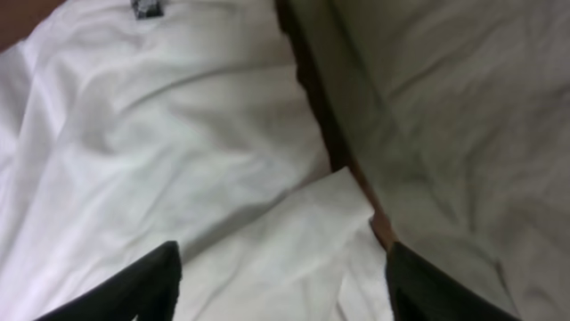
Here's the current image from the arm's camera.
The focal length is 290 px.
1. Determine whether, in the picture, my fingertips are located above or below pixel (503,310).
The fingertips appear above pixel (503,310) in the picture.
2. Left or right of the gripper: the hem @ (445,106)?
The hem @ (445,106) is positioned to the gripper's right.
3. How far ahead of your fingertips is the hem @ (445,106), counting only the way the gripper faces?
The hem @ (445,106) lies ahead of the gripper tips, along the gripper axis, by 85 mm.
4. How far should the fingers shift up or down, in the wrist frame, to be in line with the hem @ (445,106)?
In the end effector's frame, the hem @ (445,106)'s up/down displacement from the approach line is 32 mm up.
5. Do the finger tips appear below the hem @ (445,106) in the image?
Yes.
